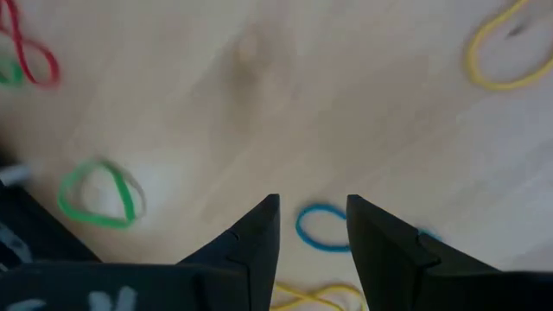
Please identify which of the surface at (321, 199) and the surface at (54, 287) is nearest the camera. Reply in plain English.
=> The surface at (54, 287) is closer.
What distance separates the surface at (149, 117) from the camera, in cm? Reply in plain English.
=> Estimated at 17.3 cm.
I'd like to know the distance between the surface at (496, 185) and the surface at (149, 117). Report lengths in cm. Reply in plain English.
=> Best guess: 19.7 cm.
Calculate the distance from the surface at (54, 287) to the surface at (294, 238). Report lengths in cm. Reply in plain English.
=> They're about 15.0 cm apart.
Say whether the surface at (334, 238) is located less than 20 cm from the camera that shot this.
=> Yes
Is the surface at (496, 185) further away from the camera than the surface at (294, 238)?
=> No
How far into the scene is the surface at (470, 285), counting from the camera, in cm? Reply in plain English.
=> Roughly 4.4 cm from the viewpoint.
